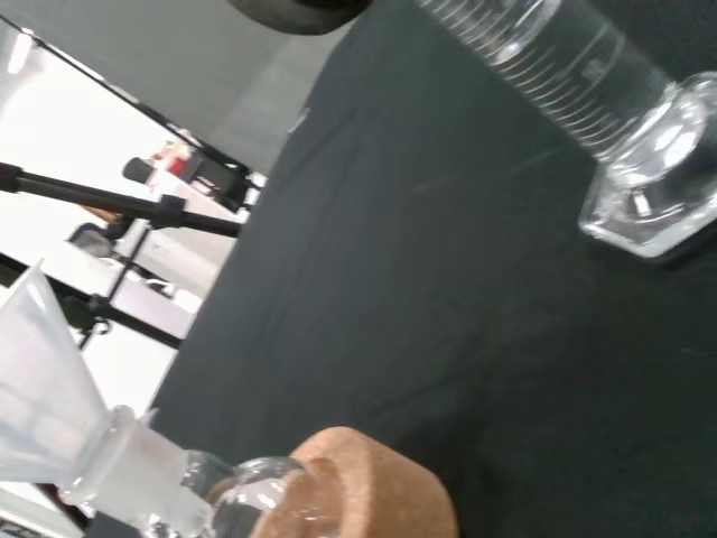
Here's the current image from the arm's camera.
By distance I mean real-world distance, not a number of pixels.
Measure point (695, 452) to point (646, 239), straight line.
Approx. 6.3 cm

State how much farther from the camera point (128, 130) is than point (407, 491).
Approx. 529.2 cm

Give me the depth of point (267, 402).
Approx. 36.6 cm

